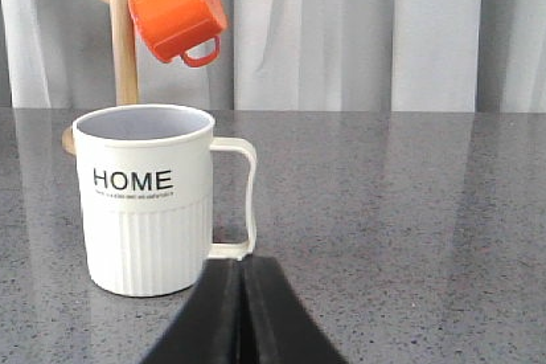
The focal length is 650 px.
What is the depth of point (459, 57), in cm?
72.8
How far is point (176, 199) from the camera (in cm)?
36.1
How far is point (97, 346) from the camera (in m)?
0.337
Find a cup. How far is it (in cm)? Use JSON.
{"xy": [143, 155], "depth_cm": 34.6}
